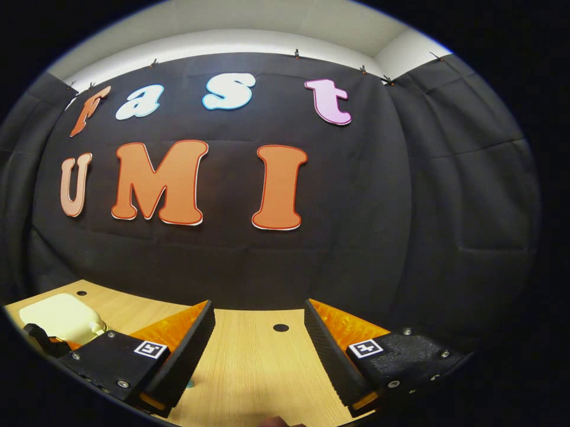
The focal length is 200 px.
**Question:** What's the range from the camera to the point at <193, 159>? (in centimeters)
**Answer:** 54.7 cm

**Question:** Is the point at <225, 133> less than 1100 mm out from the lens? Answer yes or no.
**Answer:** yes

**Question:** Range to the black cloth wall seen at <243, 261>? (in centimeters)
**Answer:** 61.2 cm

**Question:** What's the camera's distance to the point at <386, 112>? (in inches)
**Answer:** 26.7 in

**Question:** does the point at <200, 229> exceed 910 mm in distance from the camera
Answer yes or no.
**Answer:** no

